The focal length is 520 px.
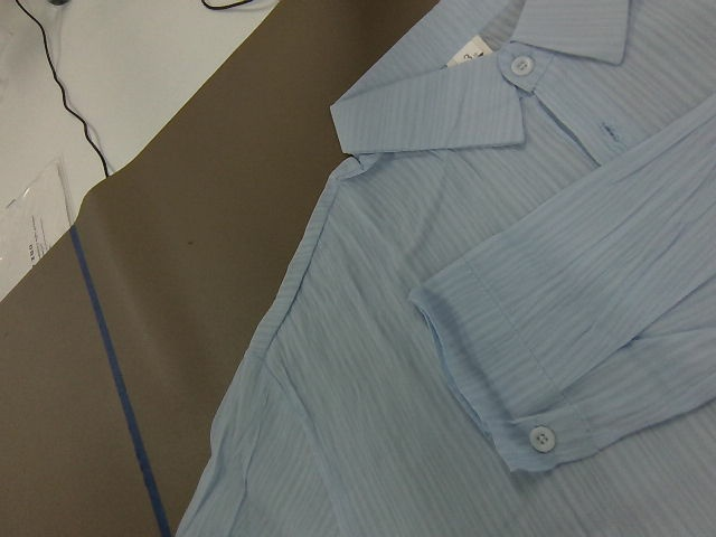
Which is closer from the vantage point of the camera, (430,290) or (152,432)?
(430,290)

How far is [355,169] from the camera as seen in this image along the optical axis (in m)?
0.351

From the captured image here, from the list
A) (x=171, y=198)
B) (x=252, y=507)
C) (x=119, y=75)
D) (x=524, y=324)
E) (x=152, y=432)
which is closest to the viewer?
(x=524, y=324)

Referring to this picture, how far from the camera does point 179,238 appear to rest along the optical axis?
0.428 meters

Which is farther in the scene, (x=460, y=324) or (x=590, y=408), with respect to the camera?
(x=460, y=324)

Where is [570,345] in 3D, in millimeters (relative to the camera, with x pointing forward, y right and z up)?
(268, 109, -41)

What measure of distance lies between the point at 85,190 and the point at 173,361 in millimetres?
394

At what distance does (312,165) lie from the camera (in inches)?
14.71

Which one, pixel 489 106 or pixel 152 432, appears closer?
pixel 489 106

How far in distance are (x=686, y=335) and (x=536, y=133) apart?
0.132 metres

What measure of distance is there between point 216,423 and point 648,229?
0.305 meters

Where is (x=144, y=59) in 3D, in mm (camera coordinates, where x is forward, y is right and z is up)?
(671, -278, 269)

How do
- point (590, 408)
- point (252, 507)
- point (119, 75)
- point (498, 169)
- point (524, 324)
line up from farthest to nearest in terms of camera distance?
1. point (119, 75)
2. point (252, 507)
3. point (498, 169)
4. point (524, 324)
5. point (590, 408)

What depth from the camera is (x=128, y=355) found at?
43.4 cm

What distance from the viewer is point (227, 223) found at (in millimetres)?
405

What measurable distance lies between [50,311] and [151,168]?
0.177 meters

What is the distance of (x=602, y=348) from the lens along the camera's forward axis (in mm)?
261

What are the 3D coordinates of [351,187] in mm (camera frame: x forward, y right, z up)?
(352, -5, 54)

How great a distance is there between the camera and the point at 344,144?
0.356 metres

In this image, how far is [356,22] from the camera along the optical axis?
0.375 metres

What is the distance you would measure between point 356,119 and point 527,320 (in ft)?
0.578

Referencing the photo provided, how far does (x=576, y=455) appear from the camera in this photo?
259mm
